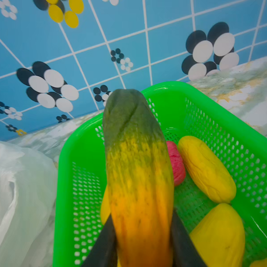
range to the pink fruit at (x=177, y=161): 9 inches
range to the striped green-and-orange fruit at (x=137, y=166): 3 inches
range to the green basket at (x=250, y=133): 7 inches
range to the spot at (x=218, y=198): 8 inches
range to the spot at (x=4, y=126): 23 inches
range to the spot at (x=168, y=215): 3 inches
